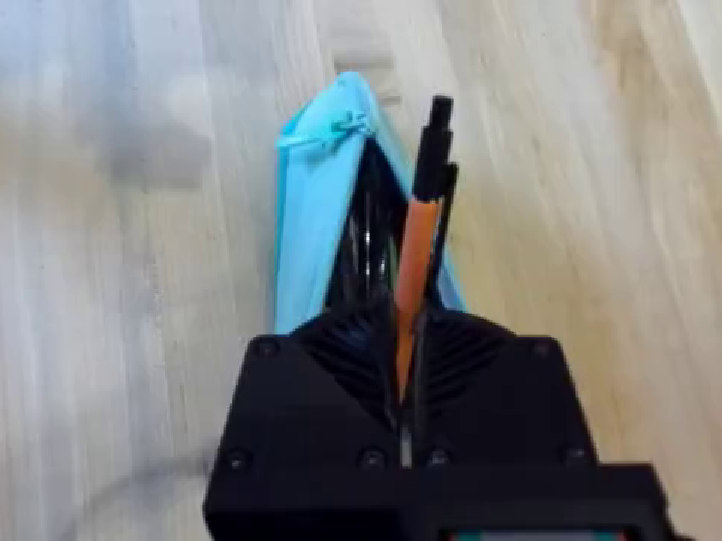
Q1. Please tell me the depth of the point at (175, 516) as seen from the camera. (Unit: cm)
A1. 33.0 cm

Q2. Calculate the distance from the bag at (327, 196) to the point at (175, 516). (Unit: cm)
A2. 20.7 cm

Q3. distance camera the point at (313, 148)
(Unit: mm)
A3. 327 mm

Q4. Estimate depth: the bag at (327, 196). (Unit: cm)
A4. 29.4 cm

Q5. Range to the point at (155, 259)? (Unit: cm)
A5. 36.1 cm

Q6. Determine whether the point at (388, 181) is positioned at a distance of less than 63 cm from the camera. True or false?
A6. true

